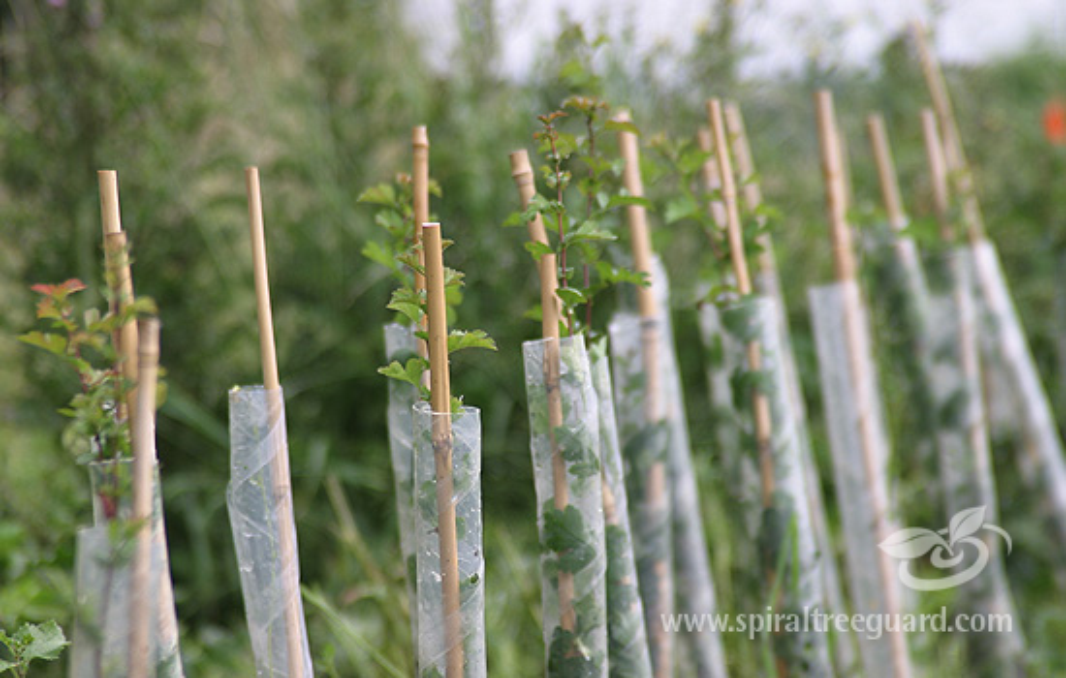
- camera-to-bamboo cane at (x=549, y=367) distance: 86.2 cm.
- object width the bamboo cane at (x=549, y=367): 0.9 cm.
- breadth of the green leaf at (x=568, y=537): 3.2 cm.
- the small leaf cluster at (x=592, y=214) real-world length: 18.3 cm.
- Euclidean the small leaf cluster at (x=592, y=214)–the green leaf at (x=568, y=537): 27.0 cm.
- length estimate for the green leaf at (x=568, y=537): 4.8 cm.
